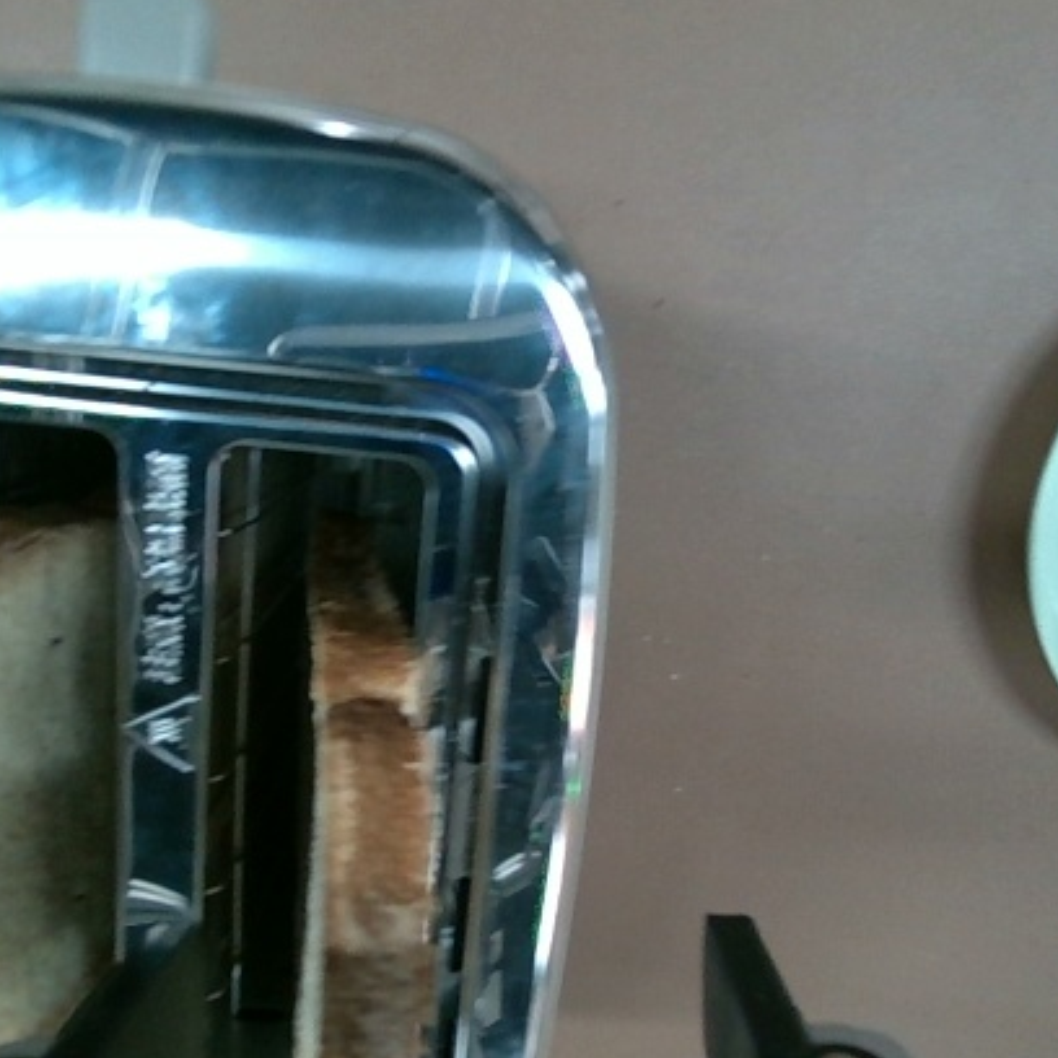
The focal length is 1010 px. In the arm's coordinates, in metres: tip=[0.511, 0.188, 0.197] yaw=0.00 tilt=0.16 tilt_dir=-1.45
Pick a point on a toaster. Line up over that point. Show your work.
Toaster: at (213, 315)
Where the gripper would land: (461, 870)
Offset right in the image ≈ -0.036 m
Offset up in the image ≈ 0.103 m
Image right, in the arm's axes = (cos(yaw), sin(yaw)) = (cos(0.00), sin(0.00)) = (1.000, 0.000)
Image up, in the arm's axes = (-sin(yaw), cos(yaw)) = (0.000, 1.000)
Move = offset right × image right + offset up × image up = -0.036 × (1.000, 0.000) + 0.103 × (0.000, 1.000) = (-0.036, 0.103) m
Goal = tip + move = (0.511, 0.188) + (-0.036, 0.103) = (0.475, 0.291) m
Length of the move = √((-0.036)² + 0.103²) = 0.109 m
Lined up to begin with (within 0.02 m)? 0.109 ≥ 0.02, so no
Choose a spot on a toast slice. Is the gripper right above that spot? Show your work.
Toast slice: at (369, 952)
Where the gripper would land: (461, 870)
Offset right in the image ≈ -0.011 m
Offset up in the image ≈ 0.013 m (measured parallel to the ground, though from here the point appears below the landing spot)
Image right, in the arm's axes = (cos(yaw), sin(yaw)) = (cos(0.00), sin(0.00)) = (1.000, 0.000)
Image up, in the arm's axes = (-sin(yaw), cos(yaw)) = (0.000, 1.000)
Move = offset right × image right + offset up × image up = -0.011 × (1.000, 0.000) + 0.013 × (0.000, 1.000) = (-0.011, 0.013) m
Goal = tip + move = (0.511, 0.188) + (-0.011, 0.013) = (0.500, 0.201) m
Length of the move = √((-0.011)² + 0.013²) = 0.017 m
Lined up (within 0.02 m)? 0.017 < 0.02, so yes
